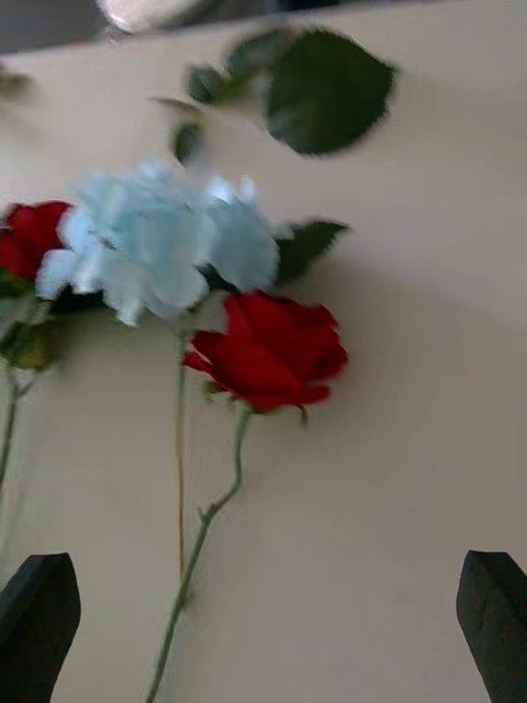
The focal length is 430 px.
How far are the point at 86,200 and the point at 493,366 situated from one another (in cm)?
26.5

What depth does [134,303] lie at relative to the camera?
0.237 metres

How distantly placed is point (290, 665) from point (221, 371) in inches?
6.77

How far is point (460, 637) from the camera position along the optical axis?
0.728 feet

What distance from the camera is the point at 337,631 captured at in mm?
240

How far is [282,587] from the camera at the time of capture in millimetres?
255

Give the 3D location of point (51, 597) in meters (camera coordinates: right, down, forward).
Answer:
(-0.042, 0.050, 0.087)

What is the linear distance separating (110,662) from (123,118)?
445 mm

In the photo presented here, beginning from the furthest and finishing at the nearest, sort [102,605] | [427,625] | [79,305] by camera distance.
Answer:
[79,305], [102,605], [427,625]

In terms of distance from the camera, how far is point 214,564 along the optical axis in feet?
0.890

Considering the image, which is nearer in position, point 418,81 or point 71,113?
point 418,81

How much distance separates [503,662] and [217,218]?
20.1 centimetres

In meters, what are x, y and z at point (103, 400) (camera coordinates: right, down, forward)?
(-0.118, 0.036, 0.330)

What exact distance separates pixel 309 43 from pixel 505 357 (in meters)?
0.262

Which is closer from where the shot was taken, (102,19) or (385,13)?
(385,13)

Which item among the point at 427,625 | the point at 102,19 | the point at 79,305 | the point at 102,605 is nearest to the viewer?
the point at 427,625

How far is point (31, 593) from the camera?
3.18 inches

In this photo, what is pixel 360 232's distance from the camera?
30.0 cm

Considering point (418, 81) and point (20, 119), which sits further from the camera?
point (20, 119)

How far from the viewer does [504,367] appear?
0.819 ft

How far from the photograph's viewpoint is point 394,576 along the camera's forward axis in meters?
0.238

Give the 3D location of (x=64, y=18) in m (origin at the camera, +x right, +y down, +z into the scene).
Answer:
(-0.801, -1.386, 1.766)

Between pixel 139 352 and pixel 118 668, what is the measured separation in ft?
0.692
